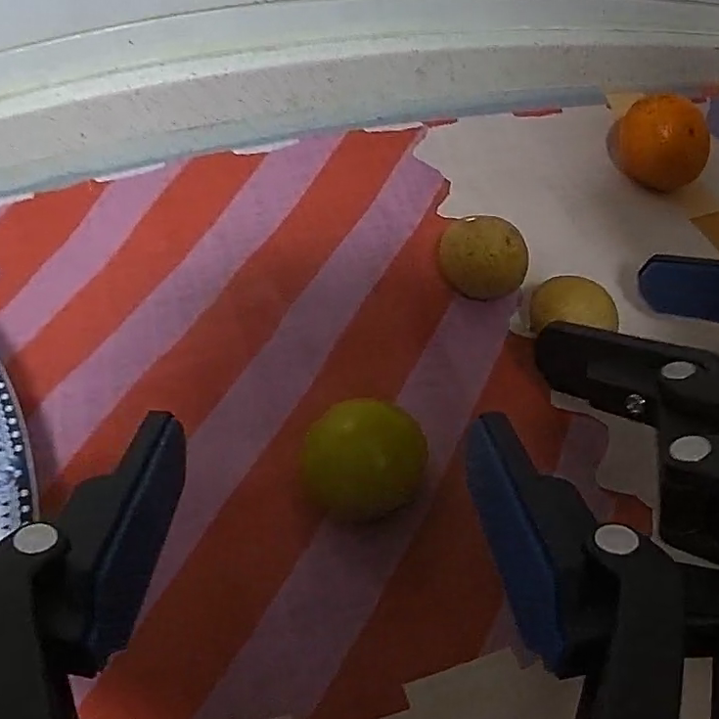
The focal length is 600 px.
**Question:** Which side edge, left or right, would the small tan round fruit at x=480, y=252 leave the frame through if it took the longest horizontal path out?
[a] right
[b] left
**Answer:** [b] left

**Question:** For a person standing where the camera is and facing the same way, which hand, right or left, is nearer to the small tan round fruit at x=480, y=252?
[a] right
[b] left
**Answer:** [a] right

